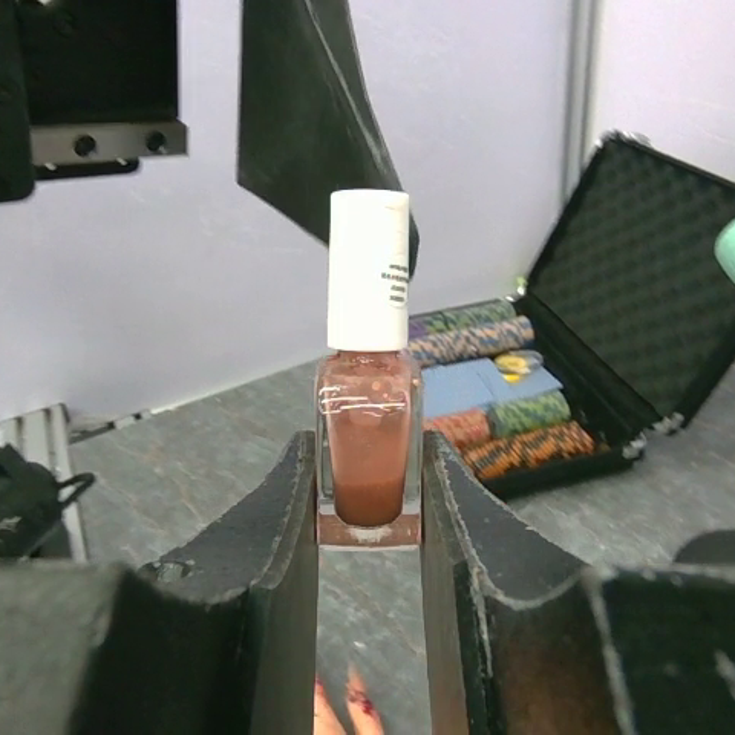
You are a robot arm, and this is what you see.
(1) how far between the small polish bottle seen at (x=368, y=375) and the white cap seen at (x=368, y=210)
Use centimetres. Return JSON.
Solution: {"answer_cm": 3}
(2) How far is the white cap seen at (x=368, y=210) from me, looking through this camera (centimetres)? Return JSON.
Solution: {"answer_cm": 12}
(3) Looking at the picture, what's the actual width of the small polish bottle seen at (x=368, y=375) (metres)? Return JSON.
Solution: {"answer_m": 0.02}
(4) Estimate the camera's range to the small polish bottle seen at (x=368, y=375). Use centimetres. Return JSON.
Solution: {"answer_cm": 12}
